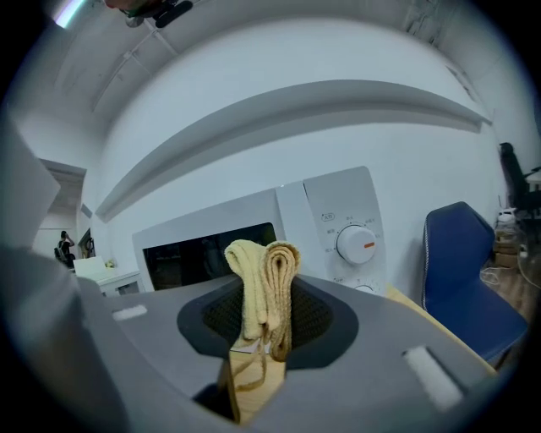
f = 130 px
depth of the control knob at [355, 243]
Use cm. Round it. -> 11 cm
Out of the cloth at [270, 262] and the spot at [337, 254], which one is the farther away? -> the spot at [337, 254]
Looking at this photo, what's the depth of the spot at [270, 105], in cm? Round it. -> 51 cm
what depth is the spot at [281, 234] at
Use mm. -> 140 mm
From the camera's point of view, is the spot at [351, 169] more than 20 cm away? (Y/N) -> N
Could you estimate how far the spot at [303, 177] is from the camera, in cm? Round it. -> 56 cm
